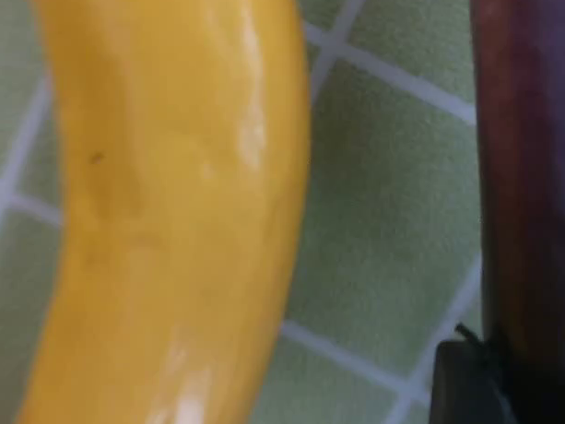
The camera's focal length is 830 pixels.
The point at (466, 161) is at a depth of 133 millimetres.
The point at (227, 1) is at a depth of 95 millimetres.
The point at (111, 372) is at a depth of 104 millimetres.
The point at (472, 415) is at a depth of 93 millimetres.
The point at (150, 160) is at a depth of 99 millimetres.
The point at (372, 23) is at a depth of 131 millimetres.
